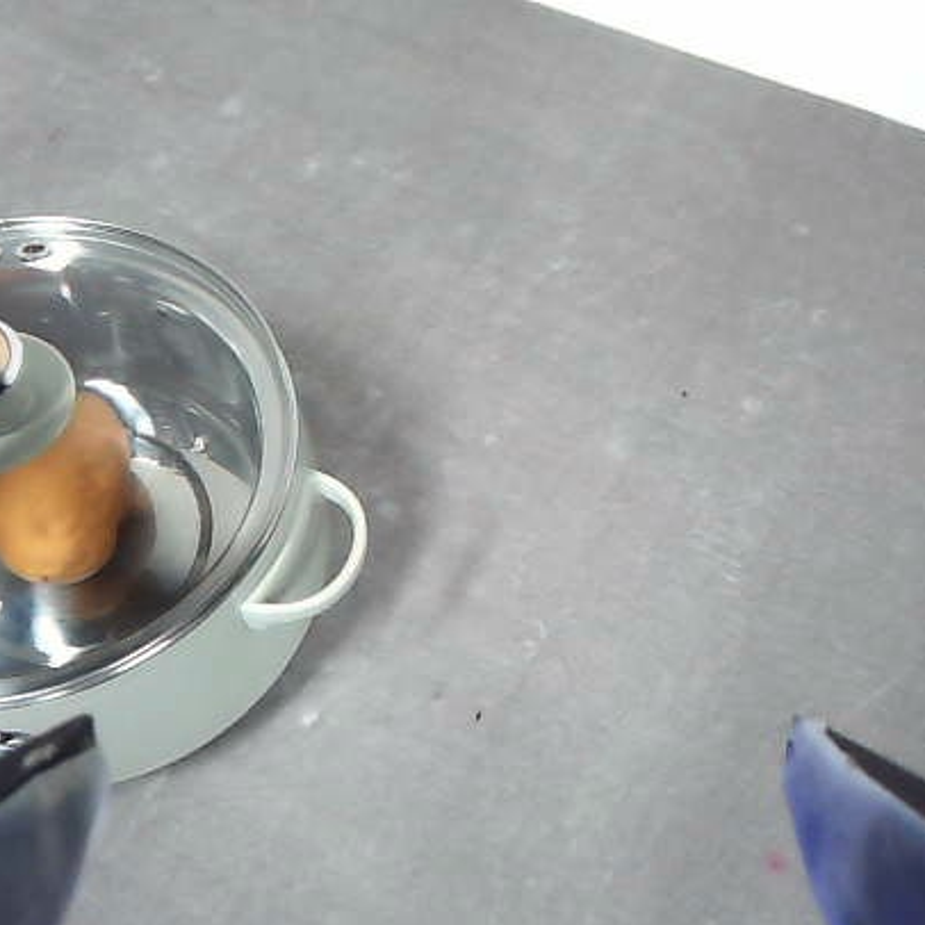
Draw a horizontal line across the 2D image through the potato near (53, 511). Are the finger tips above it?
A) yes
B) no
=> B
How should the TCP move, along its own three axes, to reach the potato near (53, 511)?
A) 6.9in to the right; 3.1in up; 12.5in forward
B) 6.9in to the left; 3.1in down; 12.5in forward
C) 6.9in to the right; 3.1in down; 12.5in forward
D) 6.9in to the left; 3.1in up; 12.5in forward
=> B
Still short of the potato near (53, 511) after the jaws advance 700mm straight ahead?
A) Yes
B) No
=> B
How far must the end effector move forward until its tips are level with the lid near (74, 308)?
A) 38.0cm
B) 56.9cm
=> A
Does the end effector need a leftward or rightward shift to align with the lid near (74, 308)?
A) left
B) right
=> A
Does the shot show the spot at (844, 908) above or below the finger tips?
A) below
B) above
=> A
